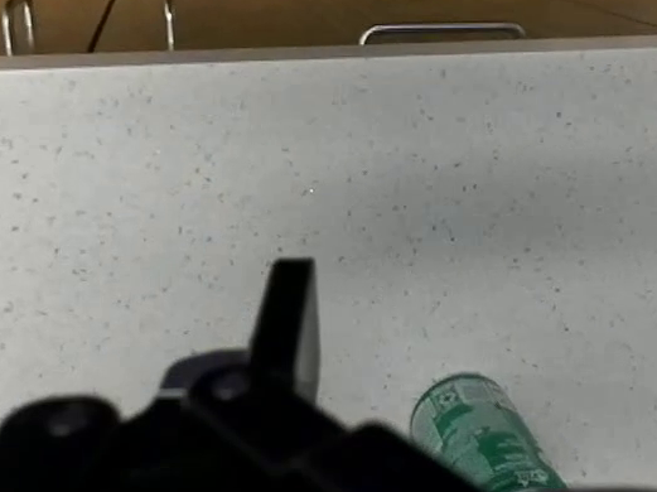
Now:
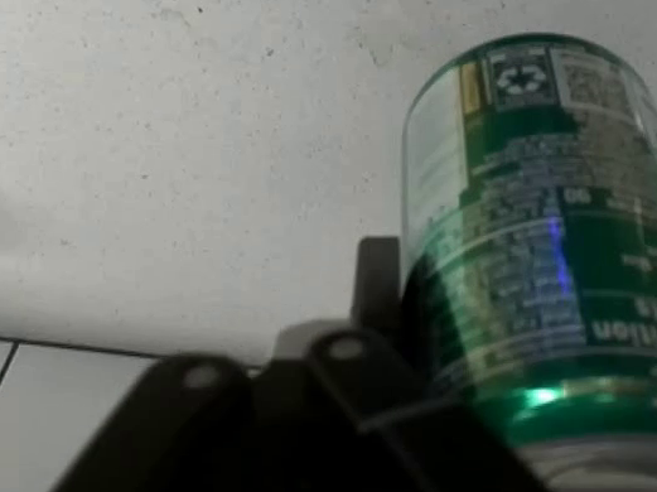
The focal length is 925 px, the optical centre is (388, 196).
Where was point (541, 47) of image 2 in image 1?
moved
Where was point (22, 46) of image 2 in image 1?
out of view
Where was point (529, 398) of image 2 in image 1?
moved
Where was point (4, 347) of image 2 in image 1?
out of view
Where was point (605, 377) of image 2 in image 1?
moved
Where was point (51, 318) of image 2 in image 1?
out of view
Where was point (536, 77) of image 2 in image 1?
moved
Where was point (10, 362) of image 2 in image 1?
out of view
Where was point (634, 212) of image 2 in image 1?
moved
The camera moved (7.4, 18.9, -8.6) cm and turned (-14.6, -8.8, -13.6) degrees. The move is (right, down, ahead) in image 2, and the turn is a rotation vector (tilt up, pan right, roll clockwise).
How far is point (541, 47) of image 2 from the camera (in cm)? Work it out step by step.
Match in image 1: it moved, so can't triangulate
Estimated depth ≈ 17.5 cm
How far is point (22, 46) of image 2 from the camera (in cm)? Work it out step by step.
Match in image 1: out of view, so can't triangulate
Estimated depth ≈ 64.6 cm
